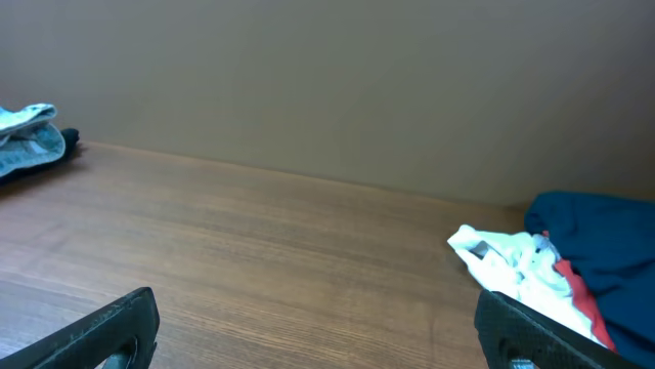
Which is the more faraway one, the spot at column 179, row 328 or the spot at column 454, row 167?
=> the spot at column 454, row 167
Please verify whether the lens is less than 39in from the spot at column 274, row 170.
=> yes
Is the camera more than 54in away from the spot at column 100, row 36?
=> no
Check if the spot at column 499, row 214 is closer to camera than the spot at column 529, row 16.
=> no
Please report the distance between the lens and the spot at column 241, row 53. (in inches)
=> 22.4in
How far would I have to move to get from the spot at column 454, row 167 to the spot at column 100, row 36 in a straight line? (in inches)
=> 27.1in
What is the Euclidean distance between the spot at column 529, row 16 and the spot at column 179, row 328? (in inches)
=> 23.0in
